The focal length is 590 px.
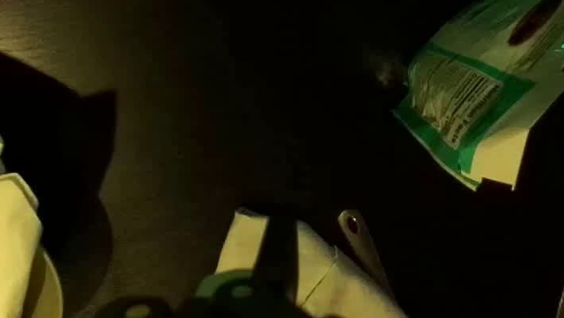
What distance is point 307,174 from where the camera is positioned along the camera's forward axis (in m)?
0.48

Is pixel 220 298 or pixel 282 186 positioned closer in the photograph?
pixel 220 298

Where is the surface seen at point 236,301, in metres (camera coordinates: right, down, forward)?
(-0.008, 0.027, 0.114)

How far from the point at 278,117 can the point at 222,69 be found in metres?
0.06

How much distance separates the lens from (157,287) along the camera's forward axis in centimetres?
50.3

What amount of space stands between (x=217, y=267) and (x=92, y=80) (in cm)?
18.0

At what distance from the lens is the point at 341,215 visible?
497 mm

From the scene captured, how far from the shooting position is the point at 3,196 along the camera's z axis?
378 millimetres

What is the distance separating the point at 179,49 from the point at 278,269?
1.129 feet

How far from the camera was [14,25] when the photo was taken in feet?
1.41

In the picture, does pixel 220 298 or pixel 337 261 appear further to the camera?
pixel 337 261

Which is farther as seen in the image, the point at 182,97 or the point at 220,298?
the point at 182,97

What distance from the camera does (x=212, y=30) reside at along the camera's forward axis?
444mm

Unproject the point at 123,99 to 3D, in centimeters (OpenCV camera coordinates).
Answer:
(-11.7, -4.4, 45.3)

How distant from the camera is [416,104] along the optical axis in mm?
401

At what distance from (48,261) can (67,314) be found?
0.224 ft

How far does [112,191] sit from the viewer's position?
18.64 inches

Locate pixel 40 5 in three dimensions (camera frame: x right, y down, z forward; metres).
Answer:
(-0.167, -0.107, 0.430)

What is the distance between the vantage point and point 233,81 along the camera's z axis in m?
0.46

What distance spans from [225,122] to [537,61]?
25.1 centimetres

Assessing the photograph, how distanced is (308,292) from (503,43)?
28.1 centimetres
